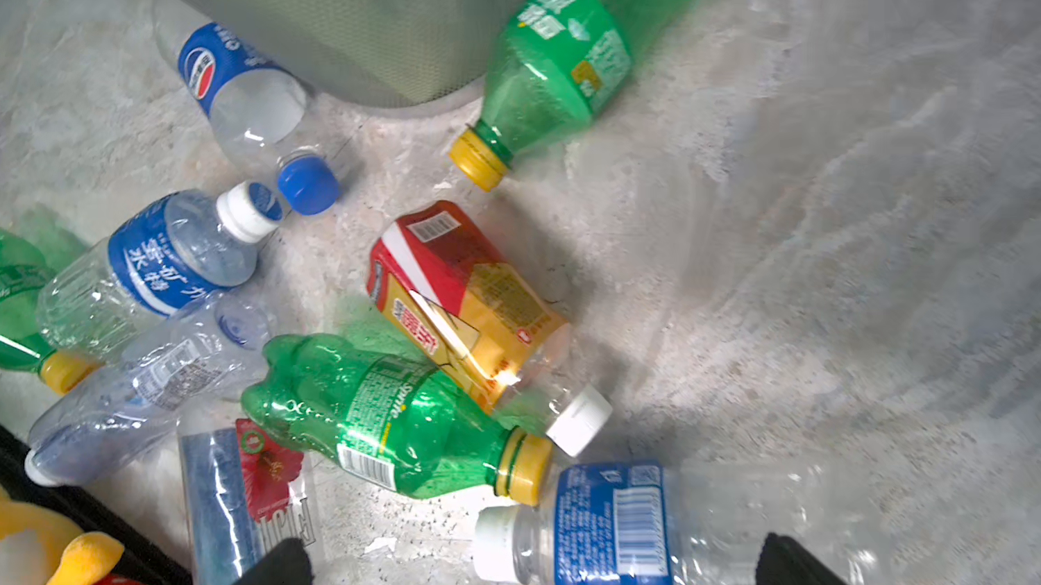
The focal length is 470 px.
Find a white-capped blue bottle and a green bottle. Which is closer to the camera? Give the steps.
White-capped blue bottle: at (182, 250), depth ≈ 26.8 cm
Green bottle: at (367, 406), depth ≈ 22.1 cm
Depths: 22.1 < 26.8
Closer: green bottle
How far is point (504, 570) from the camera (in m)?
0.208
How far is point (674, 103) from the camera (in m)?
0.252
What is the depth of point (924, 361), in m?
0.210
